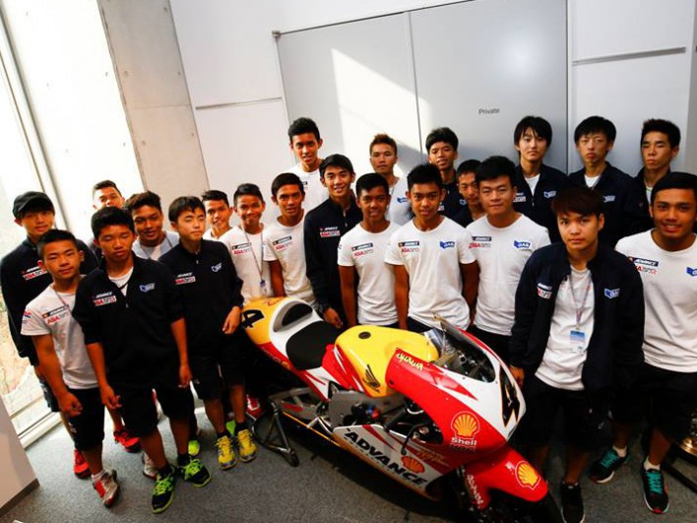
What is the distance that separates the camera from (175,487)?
2562 millimetres

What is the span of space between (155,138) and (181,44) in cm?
78

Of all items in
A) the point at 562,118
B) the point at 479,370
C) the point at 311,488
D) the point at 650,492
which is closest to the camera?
the point at 479,370

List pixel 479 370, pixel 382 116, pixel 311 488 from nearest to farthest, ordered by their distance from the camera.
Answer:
pixel 479 370
pixel 311 488
pixel 382 116

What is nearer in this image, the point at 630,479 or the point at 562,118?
the point at 630,479

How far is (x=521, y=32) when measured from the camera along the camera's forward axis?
9.13 ft

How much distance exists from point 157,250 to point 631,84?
2.86 meters

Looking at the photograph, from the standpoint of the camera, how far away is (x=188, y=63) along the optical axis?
3.74 meters

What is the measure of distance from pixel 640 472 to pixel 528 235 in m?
1.29

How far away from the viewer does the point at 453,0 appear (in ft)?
9.52

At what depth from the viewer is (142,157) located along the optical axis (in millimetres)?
3506

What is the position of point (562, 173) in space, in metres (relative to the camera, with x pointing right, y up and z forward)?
(1.25, 0.51, 2.66)

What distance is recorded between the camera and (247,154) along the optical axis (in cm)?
386

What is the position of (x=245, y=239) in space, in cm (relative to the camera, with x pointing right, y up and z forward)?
(-58, 12, 272)

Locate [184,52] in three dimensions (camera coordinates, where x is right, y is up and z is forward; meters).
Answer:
(-1.27, 1.63, 3.73)

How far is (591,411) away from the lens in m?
1.87

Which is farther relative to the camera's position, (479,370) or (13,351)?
(13,351)

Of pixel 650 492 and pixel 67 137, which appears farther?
pixel 67 137

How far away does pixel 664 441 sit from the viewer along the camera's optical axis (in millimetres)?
2034

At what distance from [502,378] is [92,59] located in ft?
11.2

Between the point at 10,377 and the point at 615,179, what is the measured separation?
13.9ft

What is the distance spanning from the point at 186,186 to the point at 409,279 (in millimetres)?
2286

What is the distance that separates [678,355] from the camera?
1857mm
